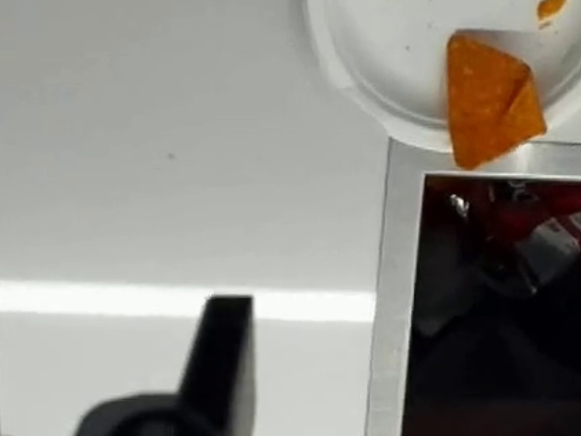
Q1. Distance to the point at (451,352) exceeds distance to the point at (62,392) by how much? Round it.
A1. Around 36 centimeters.

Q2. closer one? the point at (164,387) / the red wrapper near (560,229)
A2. The point at (164,387).

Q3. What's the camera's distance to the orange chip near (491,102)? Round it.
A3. Around 45 centimeters.

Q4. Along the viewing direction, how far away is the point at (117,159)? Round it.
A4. Around 47 centimeters.

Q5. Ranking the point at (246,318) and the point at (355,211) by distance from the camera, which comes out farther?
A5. The point at (355,211).

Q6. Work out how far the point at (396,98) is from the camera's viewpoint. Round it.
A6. Around 46 centimeters.

